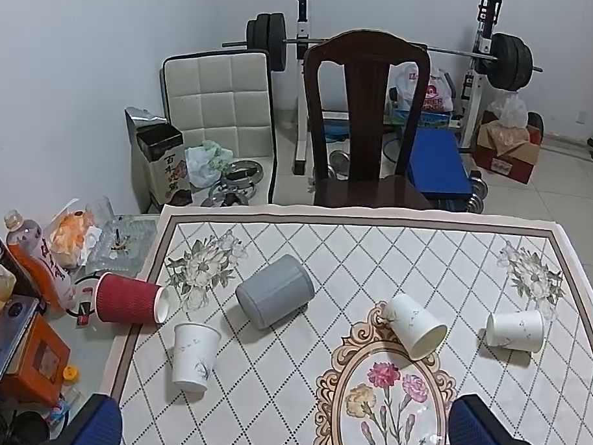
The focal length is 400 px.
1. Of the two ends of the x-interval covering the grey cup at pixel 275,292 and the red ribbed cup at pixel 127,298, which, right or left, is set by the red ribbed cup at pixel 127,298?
left
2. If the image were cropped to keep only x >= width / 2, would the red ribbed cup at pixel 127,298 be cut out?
yes
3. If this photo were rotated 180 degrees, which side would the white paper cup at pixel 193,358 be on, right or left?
right
